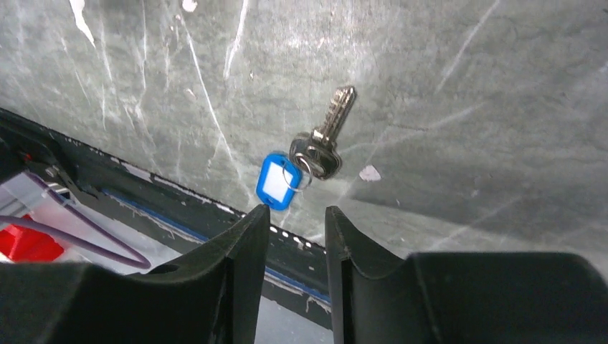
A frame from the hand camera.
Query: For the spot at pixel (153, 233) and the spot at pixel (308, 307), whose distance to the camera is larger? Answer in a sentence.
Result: I think the spot at pixel (153, 233).
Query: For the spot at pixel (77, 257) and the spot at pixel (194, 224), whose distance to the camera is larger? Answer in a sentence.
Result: I think the spot at pixel (77, 257).
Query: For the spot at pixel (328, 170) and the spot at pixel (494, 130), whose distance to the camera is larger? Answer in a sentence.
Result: I think the spot at pixel (328, 170).
